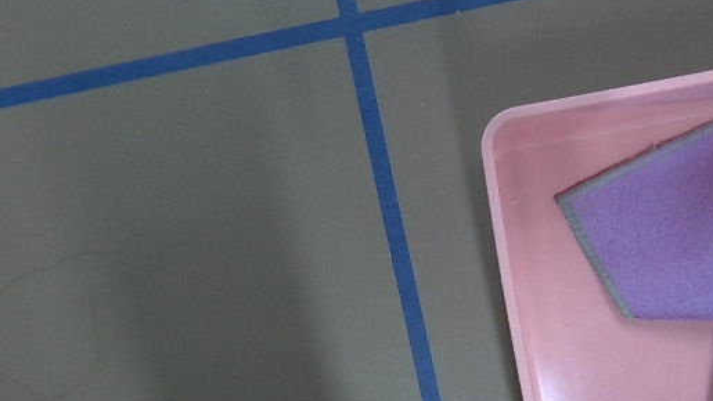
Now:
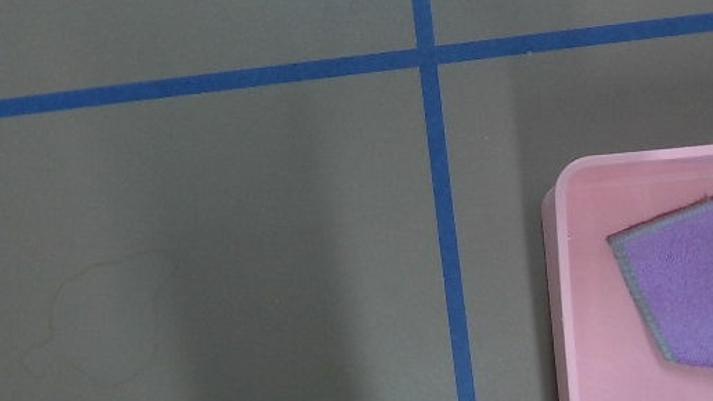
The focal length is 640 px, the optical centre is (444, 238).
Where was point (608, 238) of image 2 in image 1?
[555, 197]
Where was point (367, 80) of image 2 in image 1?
[291, 55]
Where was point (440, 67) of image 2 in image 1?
[366, 34]
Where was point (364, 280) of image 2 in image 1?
[309, 263]
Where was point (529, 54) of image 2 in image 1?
[457, 13]
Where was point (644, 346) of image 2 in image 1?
[602, 304]
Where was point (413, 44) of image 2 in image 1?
[335, 13]
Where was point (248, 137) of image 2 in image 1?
[172, 125]
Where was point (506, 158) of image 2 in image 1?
[443, 124]
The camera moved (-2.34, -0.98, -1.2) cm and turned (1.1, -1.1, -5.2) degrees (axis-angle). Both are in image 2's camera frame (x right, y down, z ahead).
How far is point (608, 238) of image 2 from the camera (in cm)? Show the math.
Same point in image 1: (555, 197)
Lens distortion: small
With the camera's turn undone = (555, 197) rotated by (-1.1, 1.1, 5.2) degrees = (570, 220)
Disparity in x = 570 - 608 = -38 px
Pixels from centre = 570 - 444 = 126 px
Depth = (focal length × move right - pixels from centre × move ahead) / disparity = (640 × (-2.34) - 126 × (-1.2)) / (-38) = (-1497.6 - (-151.2)) / (-38) = -1346.4 / (-38) = 35.4 cm
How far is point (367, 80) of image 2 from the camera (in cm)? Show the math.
Same point in image 1: (291, 55)
Lens distortion: small
With the camera's turn undone = (291, 55) rotated by (-1.1, 1.1, 5.2) degrees = (321, 57)
Disparity in x = 321 - 367 = -46 px
Pixels from centre = 321 - 444 = -123 px
Depth = (focal length × move right - pixels from centre × move ahead) / disparity = (640 × (-2.34) - (-123) × (-1.2)) / (-46) = (-1497.6 - 147.6) / (-46) = -1645.2 / (-46) = 35.8 cm
